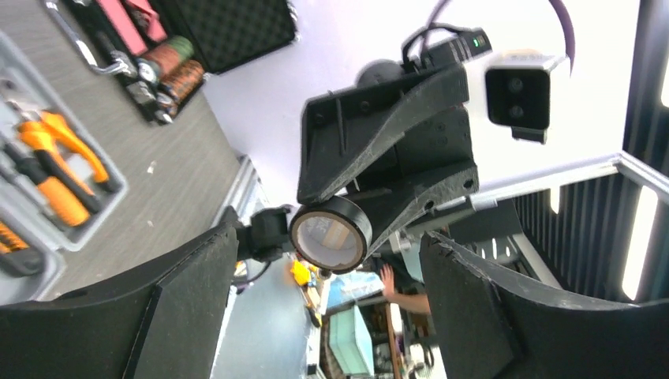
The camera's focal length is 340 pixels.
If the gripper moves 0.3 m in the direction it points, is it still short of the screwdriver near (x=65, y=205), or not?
no

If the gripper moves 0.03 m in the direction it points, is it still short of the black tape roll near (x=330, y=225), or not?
no

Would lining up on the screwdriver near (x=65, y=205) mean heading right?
no

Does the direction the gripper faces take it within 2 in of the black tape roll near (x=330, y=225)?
yes

